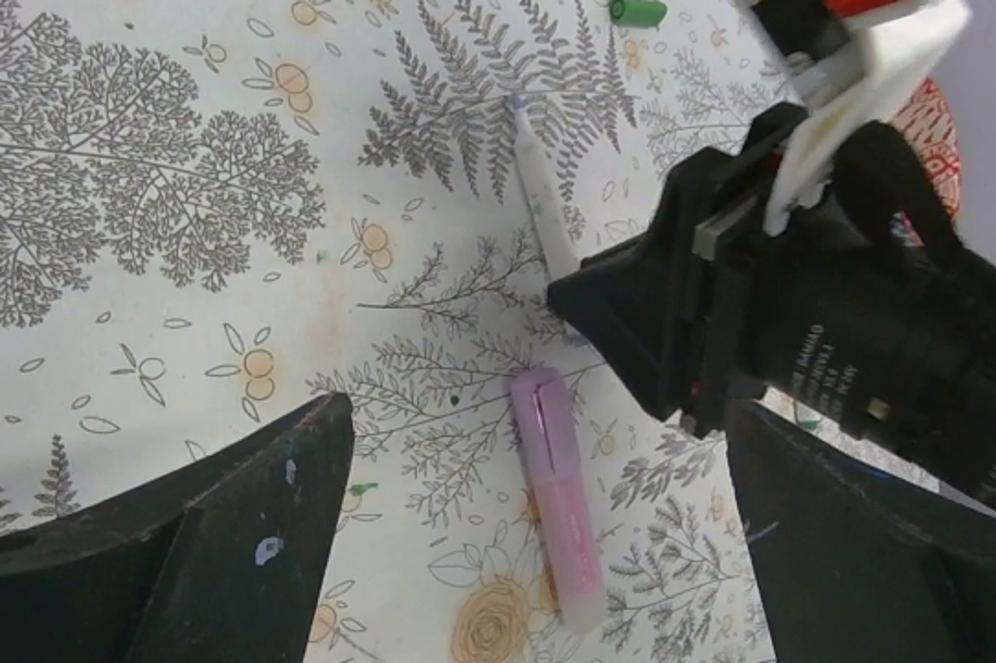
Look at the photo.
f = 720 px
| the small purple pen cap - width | 20 mm |
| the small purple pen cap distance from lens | 293 mm |
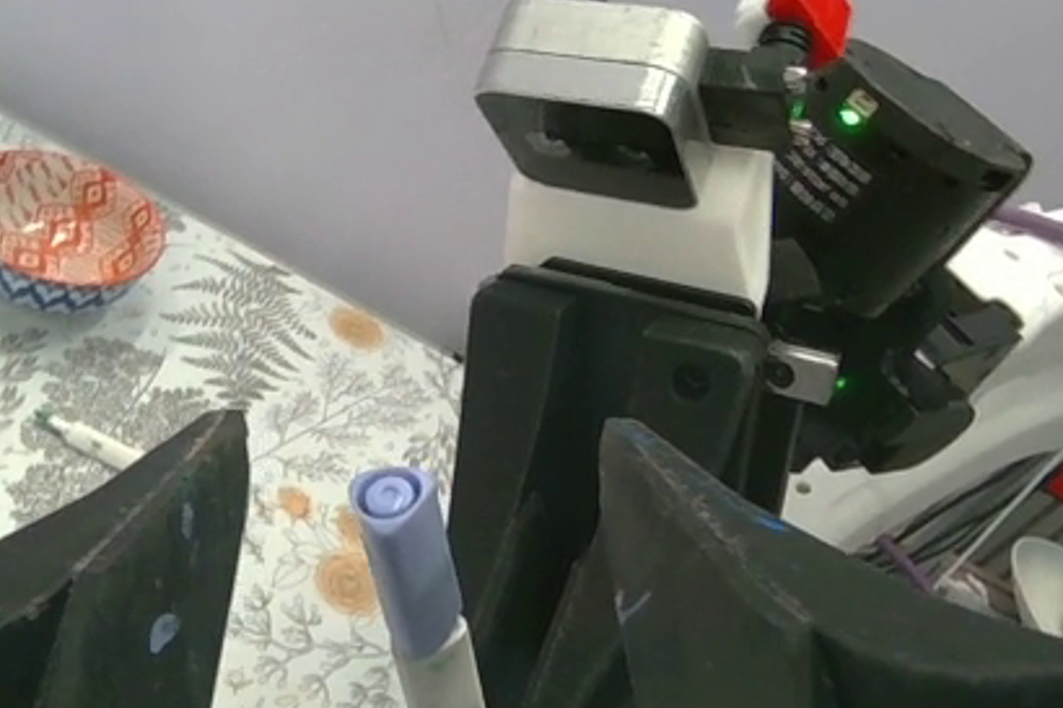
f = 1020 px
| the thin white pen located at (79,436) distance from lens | 521 mm |
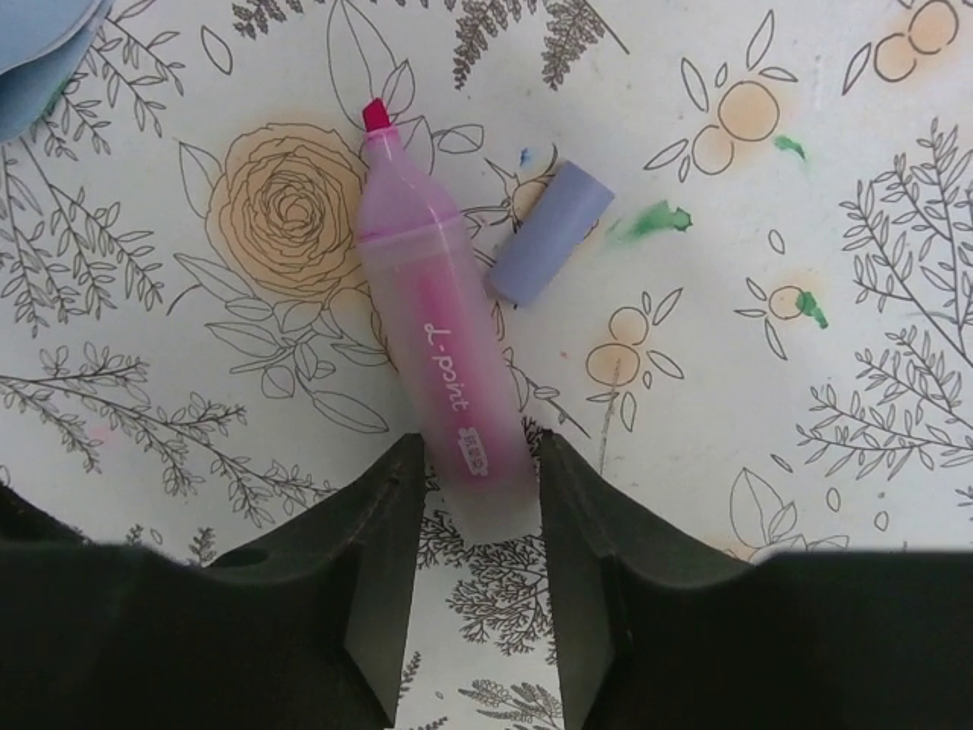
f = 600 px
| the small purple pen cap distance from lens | 126 mm |
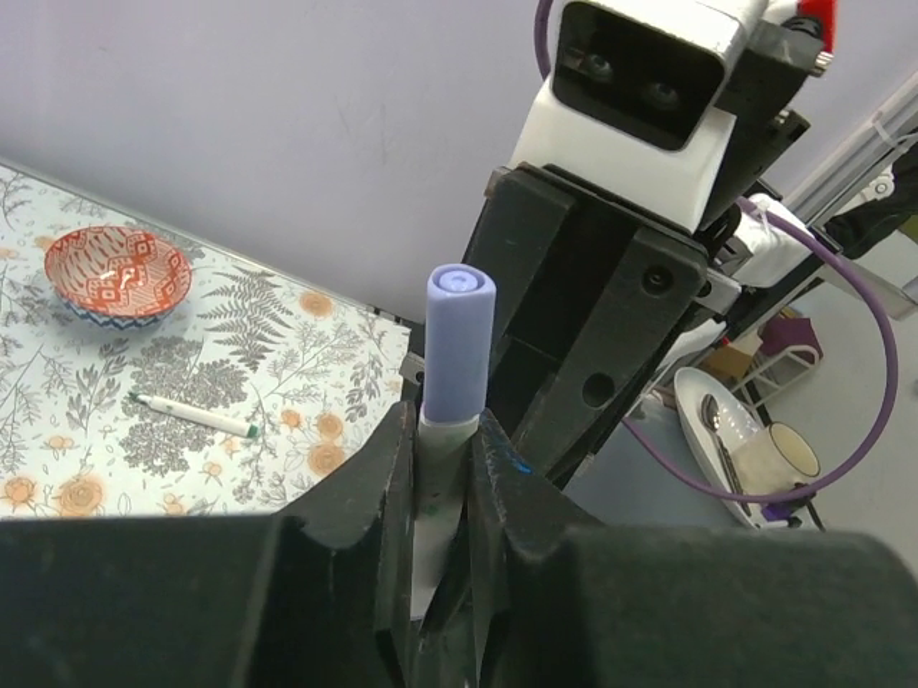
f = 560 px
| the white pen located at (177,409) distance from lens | 497 mm |
